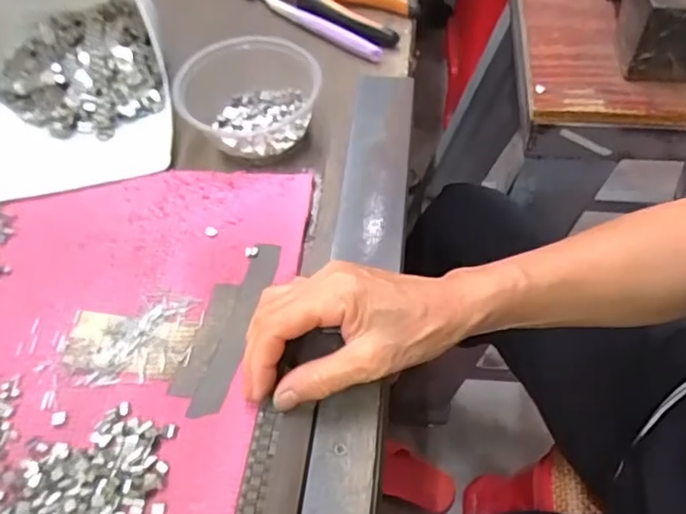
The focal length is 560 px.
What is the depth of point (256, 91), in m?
0.415
